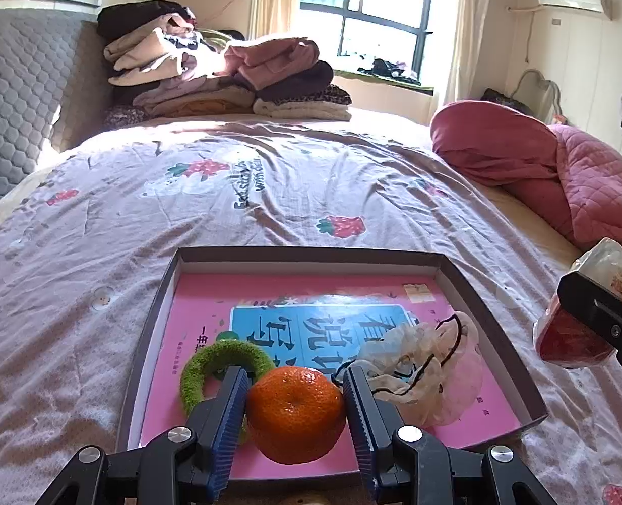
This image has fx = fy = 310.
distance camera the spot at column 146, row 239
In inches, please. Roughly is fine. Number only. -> 13
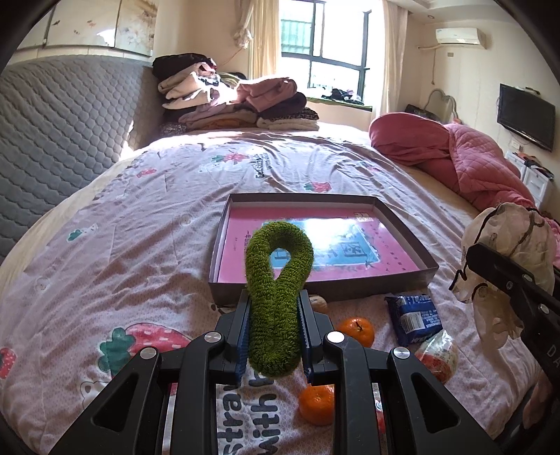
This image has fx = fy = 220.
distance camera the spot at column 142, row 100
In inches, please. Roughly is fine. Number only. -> 33
